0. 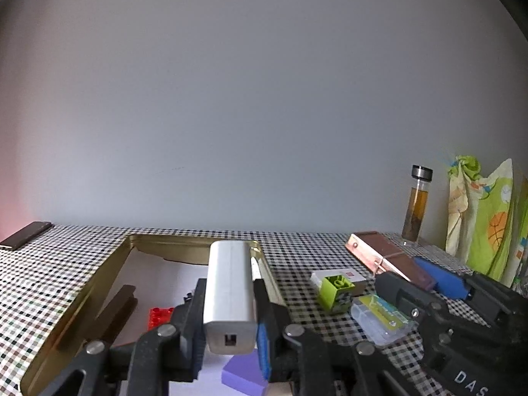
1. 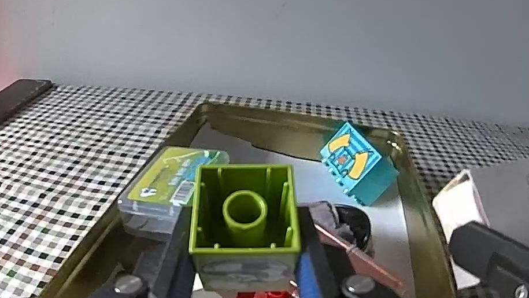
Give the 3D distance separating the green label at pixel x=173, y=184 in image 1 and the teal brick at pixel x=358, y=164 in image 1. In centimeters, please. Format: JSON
{"answer_cm": 14.8}

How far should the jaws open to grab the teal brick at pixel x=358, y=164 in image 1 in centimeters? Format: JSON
{"answer_cm": 4.3}

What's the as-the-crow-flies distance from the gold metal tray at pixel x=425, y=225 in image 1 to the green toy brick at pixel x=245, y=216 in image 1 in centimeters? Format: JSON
{"answer_cm": 16.9}

